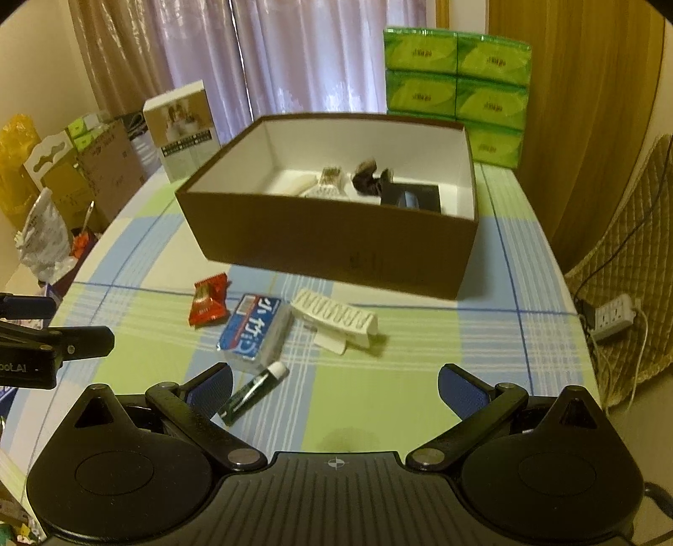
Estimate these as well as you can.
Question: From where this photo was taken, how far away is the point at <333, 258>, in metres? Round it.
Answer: 0.35 m or so.

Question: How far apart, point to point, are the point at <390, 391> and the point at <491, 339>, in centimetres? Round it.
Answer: Approximately 12 cm.

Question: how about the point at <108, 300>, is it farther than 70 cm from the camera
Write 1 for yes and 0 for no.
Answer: 0

